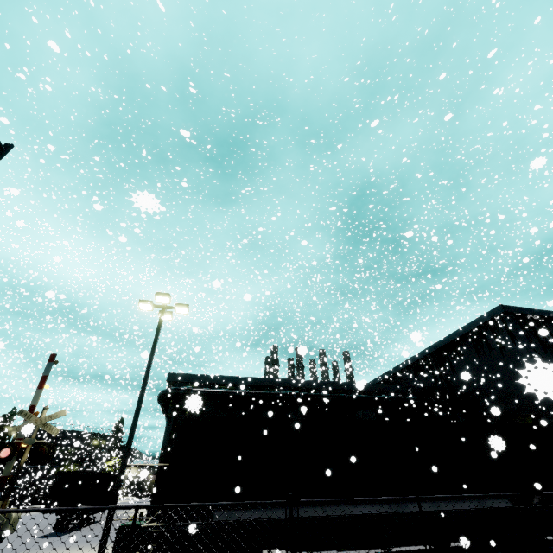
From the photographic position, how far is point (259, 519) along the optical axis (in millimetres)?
7754

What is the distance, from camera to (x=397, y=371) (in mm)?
39844

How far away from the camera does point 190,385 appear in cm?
2605

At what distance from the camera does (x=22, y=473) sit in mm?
51906

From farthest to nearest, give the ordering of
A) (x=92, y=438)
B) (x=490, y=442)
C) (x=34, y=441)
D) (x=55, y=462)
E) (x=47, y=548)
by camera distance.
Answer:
1. (x=92, y=438)
2. (x=55, y=462)
3. (x=47, y=548)
4. (x=34, y=441)
5. (x=490, y=442)

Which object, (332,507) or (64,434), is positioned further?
(64,434)

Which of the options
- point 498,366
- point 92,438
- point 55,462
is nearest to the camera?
point 498,366

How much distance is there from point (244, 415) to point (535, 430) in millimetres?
20739

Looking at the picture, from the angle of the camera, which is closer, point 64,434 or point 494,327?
point 494,327

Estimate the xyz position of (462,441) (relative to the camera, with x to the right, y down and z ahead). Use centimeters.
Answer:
(711, 632, 1056)

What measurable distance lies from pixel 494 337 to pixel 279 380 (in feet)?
72.1

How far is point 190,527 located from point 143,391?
6369 mm

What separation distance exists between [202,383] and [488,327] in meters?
29.3

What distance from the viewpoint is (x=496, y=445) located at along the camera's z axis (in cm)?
324

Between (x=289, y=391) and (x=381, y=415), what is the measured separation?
29.3 ft

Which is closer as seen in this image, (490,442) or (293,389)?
(490,442)

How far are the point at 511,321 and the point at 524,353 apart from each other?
3.03 meters

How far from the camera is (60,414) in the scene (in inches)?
474

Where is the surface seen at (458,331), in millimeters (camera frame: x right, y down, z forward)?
(20207, 6096, 30719)

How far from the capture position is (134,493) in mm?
58031

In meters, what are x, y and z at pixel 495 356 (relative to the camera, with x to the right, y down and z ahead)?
(21.80, 7.95, 27.52)

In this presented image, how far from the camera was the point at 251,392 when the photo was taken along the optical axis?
83.5ft

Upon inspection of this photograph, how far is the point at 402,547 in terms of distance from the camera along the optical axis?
12.6 m
